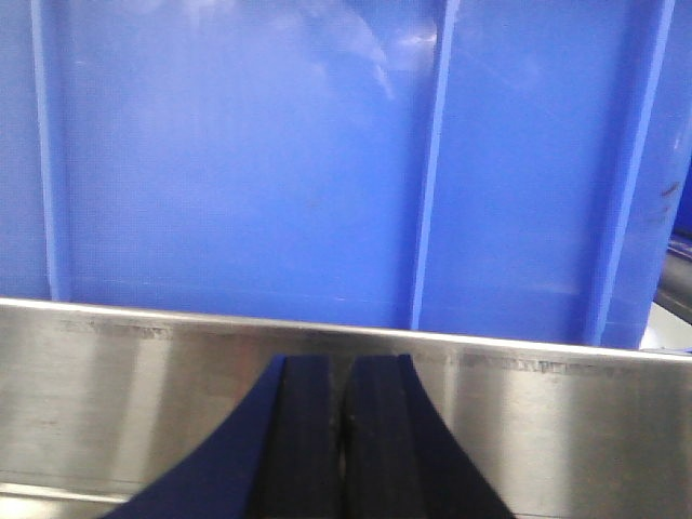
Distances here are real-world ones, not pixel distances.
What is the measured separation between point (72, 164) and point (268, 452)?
0.174 metres

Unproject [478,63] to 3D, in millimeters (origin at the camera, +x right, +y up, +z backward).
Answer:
(52, 62, -193)

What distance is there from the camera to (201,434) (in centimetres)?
21.1

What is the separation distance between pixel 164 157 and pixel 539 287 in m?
0.158

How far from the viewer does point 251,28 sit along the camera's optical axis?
0.636ft

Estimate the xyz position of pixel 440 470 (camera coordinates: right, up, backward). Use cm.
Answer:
(1.5, -3.2, -7.4)

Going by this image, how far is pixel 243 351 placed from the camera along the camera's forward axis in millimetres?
211

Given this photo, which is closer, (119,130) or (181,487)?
(181,487)

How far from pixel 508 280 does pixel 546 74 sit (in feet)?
0.264

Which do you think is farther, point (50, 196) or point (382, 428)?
point (50, 196)

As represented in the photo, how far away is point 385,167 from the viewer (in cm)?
20.7

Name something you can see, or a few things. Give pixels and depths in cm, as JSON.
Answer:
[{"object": "bin", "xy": [325, 162], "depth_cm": 20.7}]

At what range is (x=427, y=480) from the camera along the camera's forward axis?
0.072 metres

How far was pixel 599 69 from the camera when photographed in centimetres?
19.3

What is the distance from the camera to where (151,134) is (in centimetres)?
20.6

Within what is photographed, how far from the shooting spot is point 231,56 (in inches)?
7.70

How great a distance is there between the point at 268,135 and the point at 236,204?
0.031 metres
